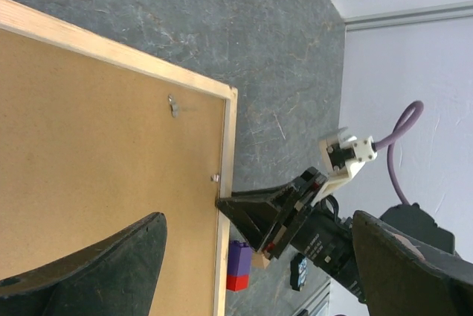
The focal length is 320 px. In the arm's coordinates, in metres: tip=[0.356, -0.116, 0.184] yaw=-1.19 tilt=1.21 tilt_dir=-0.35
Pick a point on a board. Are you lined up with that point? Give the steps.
Board: pixel (73, 156)
Where the gripper would land if lowered straight down: (56, 190)
Gap right in the image ≈ 0.014 m
Gap up in the image ≈ 0.024 m
Image right, in the arm's axes = (cos(yaw), sin(yaw)) = (cos(-1.19), sin(-1.19)) = (0.372, -0.928)
Image up, in the arm's axes = (-sin(yaw), cos(yaw)) = (0.928, 0.372)
Move = gap right × image right + gap up × image up = 0.014 × (0.372, -0.928) + 0.024 × (0.928, 0.372) = (0.027, -0.004) m
Goal = tip + move = (0.356, -0.116) + (0.027, -0.004) = (0.383, -0.120) m
Length of the move = √(0.027² + (-0.004)²) = 0.027 m
Lined up (within 0.02 m)? 0.027 ≥ 0.02, so no
